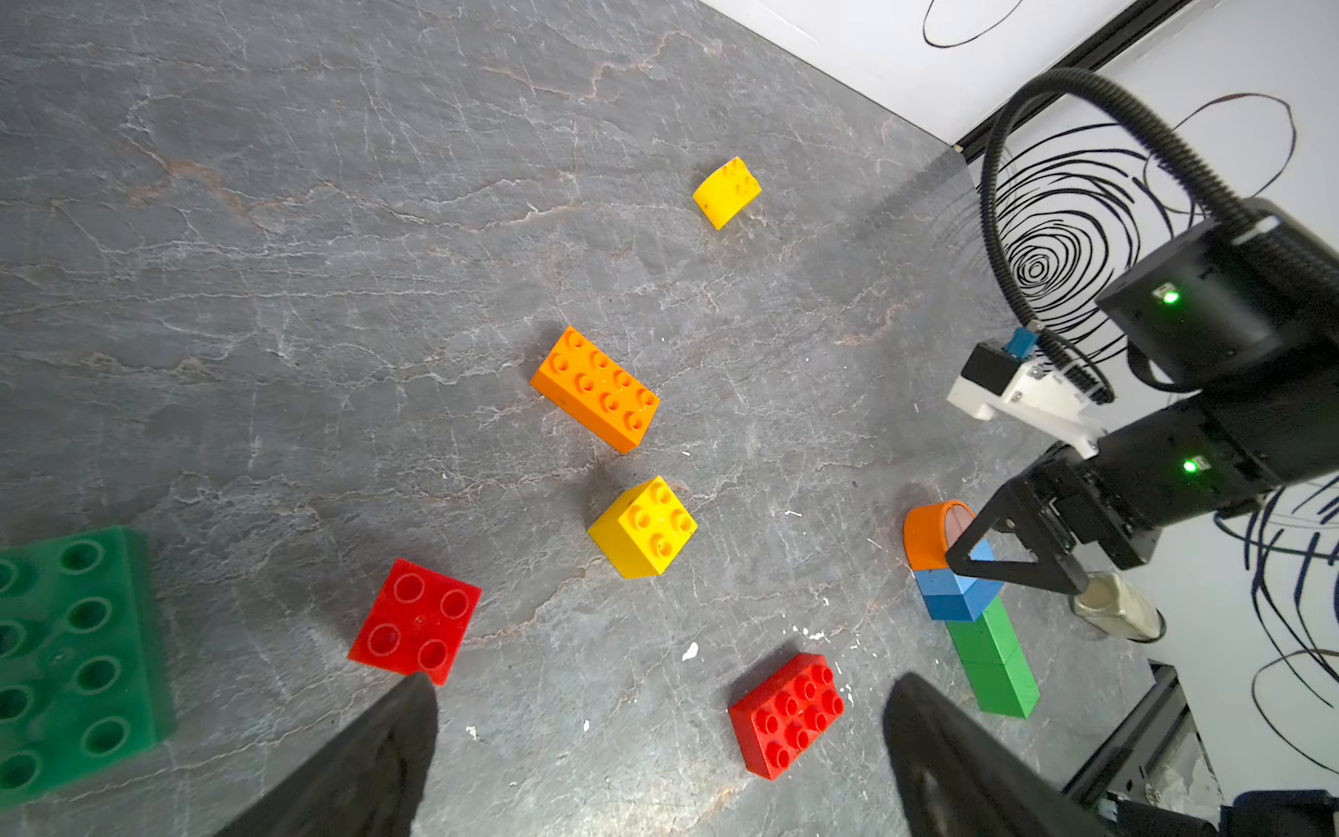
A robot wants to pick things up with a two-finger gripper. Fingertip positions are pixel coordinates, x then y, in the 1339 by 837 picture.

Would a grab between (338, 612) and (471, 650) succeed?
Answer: Yes

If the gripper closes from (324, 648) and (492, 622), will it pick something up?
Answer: Yes

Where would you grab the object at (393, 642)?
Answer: [[341, 596], [480, 641]]

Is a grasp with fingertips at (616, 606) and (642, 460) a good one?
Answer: Yes

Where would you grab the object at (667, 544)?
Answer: [[592, 482], [672, 578]]

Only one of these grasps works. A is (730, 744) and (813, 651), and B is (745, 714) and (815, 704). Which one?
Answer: A

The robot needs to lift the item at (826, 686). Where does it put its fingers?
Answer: [[760, 636], [810, 778]]

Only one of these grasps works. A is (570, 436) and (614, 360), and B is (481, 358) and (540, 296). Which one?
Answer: A

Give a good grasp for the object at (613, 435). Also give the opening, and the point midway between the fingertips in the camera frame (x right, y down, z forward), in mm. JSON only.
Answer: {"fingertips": [[553, 438], [633, 364]], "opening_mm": 68, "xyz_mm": [-38, -13, 258]}

